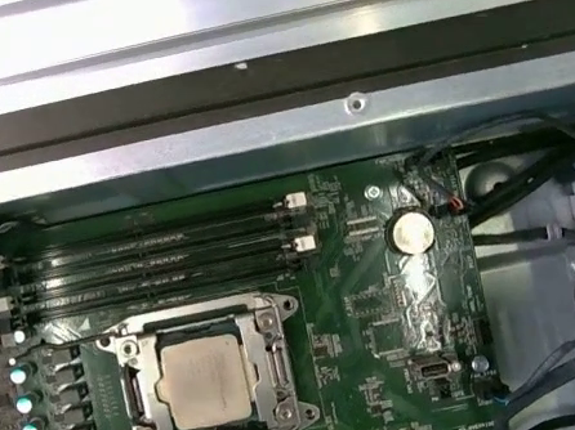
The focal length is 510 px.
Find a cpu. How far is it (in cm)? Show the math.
Pixel: (205, 380)
Opposite edges: (194, 338), (211, 428)
Apparent size = √((211 - 194)² + (428 - 338)²) = 92 px
True size ≈ 4.5 cm
Depth = focal length · true size / apparent size = 510 · 4.5 / 92 = 24.9 cm
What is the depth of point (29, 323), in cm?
25.7
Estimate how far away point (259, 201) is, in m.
0.254
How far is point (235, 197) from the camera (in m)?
0.255
